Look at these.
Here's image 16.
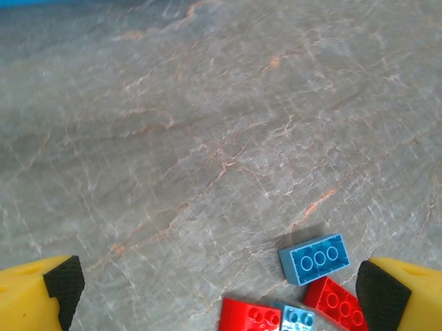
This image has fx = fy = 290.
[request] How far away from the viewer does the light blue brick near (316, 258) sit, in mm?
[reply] 280
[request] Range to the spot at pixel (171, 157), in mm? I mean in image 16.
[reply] 268
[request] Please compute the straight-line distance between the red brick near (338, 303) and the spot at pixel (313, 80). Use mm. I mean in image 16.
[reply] 255
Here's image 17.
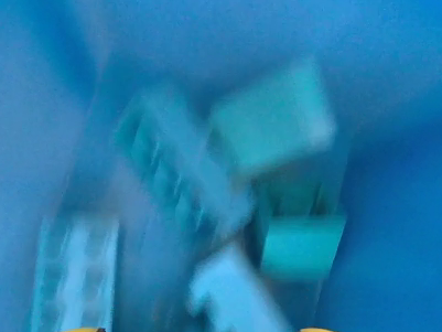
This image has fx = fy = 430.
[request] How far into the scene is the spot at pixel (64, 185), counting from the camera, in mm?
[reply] 186
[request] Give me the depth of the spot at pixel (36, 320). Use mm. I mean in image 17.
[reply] 162
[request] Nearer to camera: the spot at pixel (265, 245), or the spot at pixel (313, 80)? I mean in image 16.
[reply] spot at pixel (265, 245)
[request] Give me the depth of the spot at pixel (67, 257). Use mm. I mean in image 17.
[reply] 171
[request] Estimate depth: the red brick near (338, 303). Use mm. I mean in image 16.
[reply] 267
